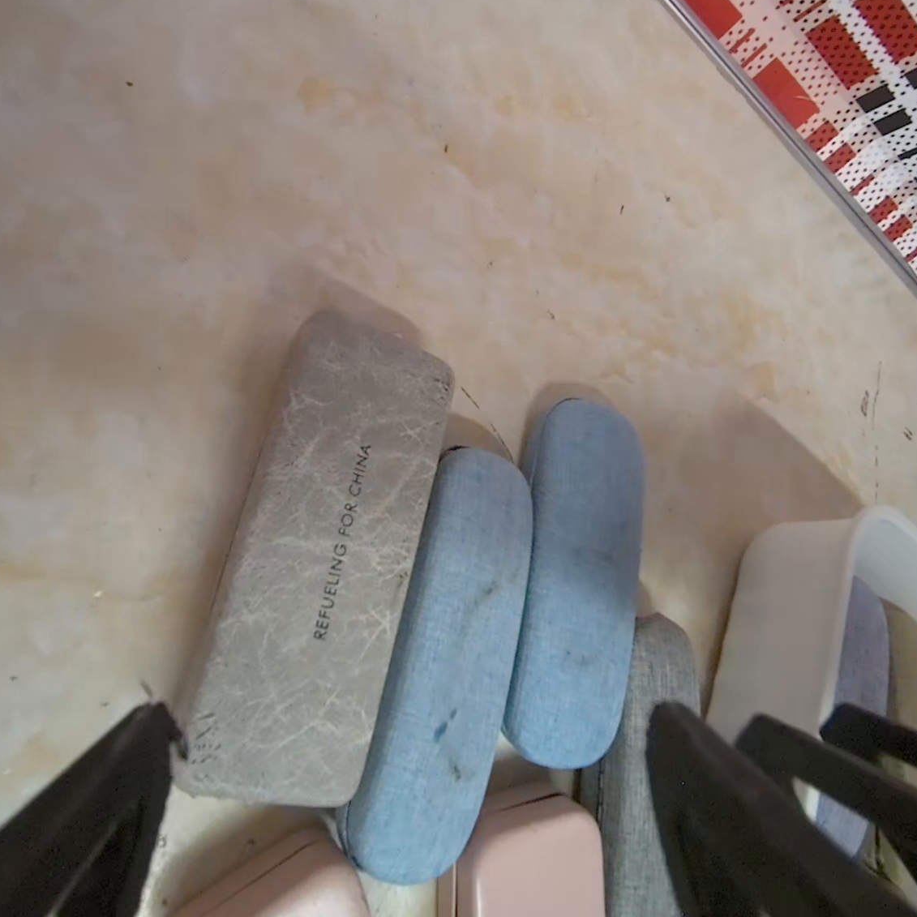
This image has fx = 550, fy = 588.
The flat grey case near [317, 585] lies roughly ten centimetres from the fingertips.
